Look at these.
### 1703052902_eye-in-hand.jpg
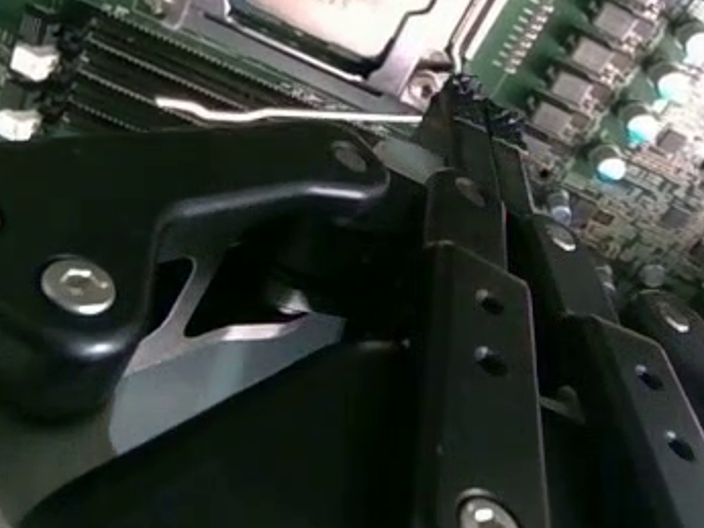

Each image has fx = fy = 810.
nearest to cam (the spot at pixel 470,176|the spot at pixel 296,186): spot at pixel 296,186
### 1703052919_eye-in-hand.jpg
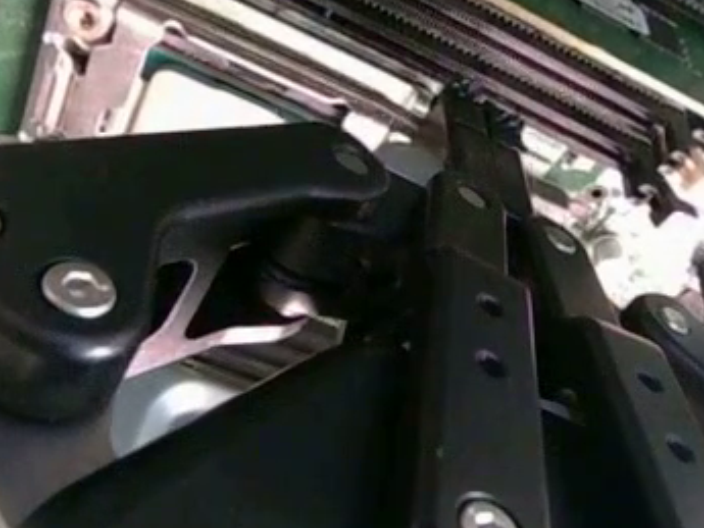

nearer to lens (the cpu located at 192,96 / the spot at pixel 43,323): spot at pixel 43,323
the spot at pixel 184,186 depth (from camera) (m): 0.09
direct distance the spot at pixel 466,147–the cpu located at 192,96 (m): 0.06
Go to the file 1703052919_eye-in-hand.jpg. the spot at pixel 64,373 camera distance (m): 0.07
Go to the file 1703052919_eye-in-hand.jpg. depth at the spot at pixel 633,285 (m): 0.20
